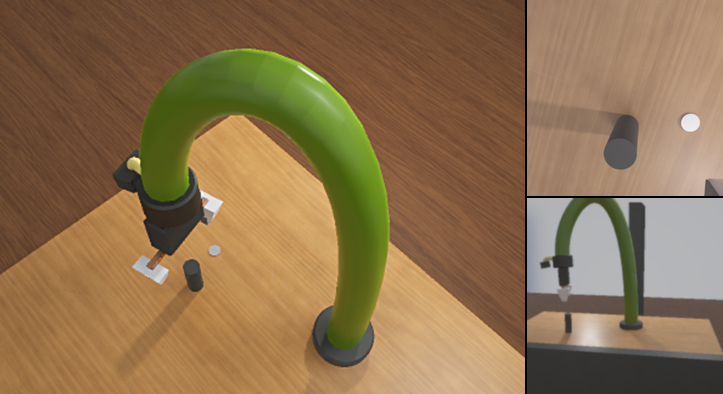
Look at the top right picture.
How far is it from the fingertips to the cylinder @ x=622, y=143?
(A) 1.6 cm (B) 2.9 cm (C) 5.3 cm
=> C
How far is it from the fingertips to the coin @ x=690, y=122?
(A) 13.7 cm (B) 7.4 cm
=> A
